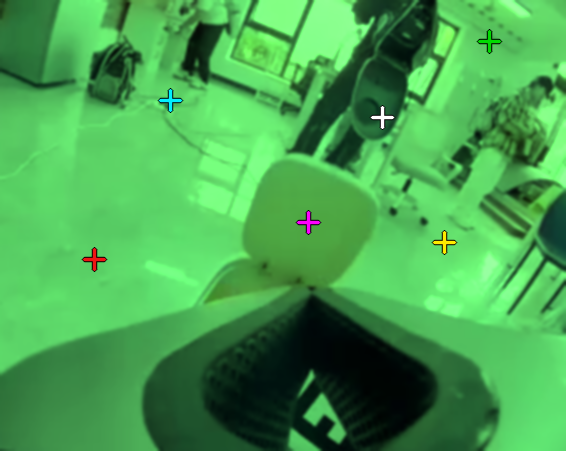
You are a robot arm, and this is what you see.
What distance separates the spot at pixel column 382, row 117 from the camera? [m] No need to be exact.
Somewhere near 1.5 m.
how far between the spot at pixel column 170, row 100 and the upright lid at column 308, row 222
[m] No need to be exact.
Approximately 2.5 m.
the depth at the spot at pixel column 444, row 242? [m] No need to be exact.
Looks like 2.1 m.
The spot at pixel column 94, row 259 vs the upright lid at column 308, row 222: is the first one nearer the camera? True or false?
false
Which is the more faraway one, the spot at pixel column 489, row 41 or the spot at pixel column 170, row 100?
The spot at pixel column 489, row 41 sits farther back.
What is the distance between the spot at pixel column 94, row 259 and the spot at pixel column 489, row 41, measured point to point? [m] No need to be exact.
About 5.7 m.
